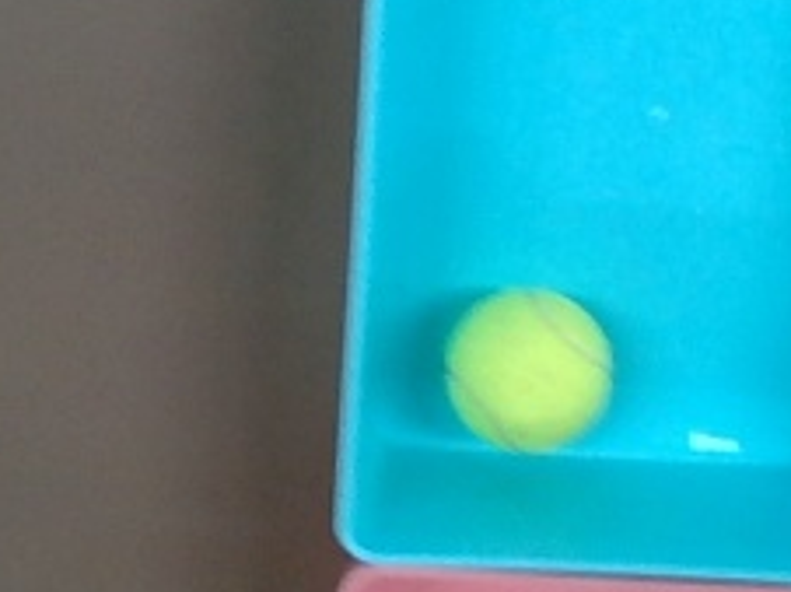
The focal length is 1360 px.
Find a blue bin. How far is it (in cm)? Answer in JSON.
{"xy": [750, 89], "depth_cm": 56.5}
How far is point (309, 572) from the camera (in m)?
0.607
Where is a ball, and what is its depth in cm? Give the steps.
Pixel: (530, 373)
Endpoints: (442, 371), (614, 371)
Size in the image = 614 - 442 = 172 px
Actual size: about 6.8 cm
Depth = focal length * actual size / size in the image = 1360 * 6.8 / 172 = 53.8 cm
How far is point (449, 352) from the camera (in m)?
0.550
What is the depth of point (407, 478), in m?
0.559
